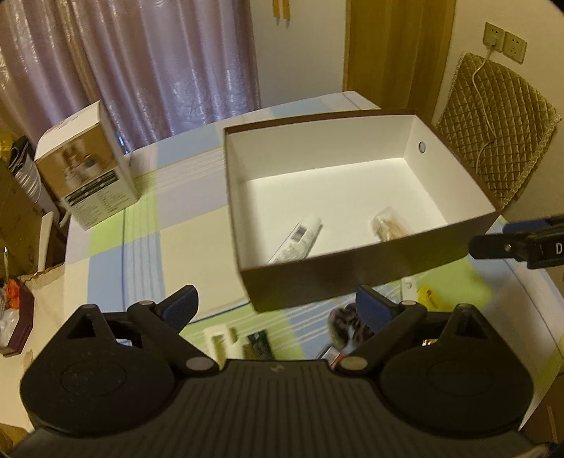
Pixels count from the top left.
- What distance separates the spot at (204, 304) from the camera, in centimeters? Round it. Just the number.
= 33
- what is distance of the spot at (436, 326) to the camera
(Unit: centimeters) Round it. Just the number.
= 8
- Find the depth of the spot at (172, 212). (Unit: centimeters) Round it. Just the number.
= 43
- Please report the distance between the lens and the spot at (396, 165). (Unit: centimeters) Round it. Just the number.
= 47
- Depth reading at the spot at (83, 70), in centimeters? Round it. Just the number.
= 84
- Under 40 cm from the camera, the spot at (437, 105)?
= no
